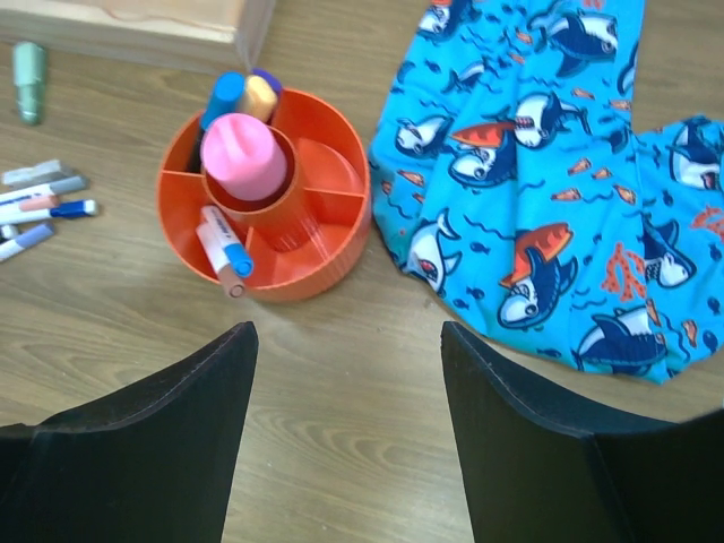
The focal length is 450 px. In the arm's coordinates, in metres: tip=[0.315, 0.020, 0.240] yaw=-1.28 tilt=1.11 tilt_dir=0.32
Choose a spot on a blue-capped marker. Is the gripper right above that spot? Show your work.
Blue-capped marker: at (227, 91)
Where the gripper would land: (375, 360)
Offset right in the image ≈ -0.078 m
Offset up in the image ≈ 0.151 m
Image right, in the arm's axes = (cos(yaw), sin(yaw)) = (cos(-1.28), sin(-1.28)) = (0.287, -0.958)
Image up, in the arm's axes = (-sin(yaw), cos(yaw)) = (0.958, 0.287)
Move = offset right × image right + offset up × image up = -0.078 × (0.287, -0.958) + 0.151 × (0.958, 0.287) = (0.122, 0.118) m
New position = tip + move = (0.315, 0.020) + (0.122, 0.118) = (0.437, 0.138) m
Length of the move = √(0.122² + 0.118²) = 0.170 m
Lined up (within 0.02 m)? 0.170 ≥ 0.02, so no
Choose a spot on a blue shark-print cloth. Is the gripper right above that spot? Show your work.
Blue shark-print cloth: at (567, 231)
Where the gripper would land: (375, 360)
Offset right in the image ≈ 0.149 m
Offset up in the image ≈ 0.092 m
Image right, in the arm's axes = (cos(yaw), sin(yaw)) = (cos(-1.28), sin(-1.28)) = (0.287, -0.958)
Image up, in the arm's axes = (-sin(yaw), cos(yaw)) = (0.958, 0.287)
Move = offset right × image right + offset up × image up = 0.149 × (0.287, -0.958) + 0.092 × (0.958, 0.287) = (0.131, -0.116) m
New position = tip + move = (0.315, 0.020) + (0.131, -0.116) = (0.446, -0.096) m
Length of the move = √(0.131² + (-0.116)²) = 0.175 m
Lined up (within 0.02 m)? 0.175 ≥ 0.02, so no
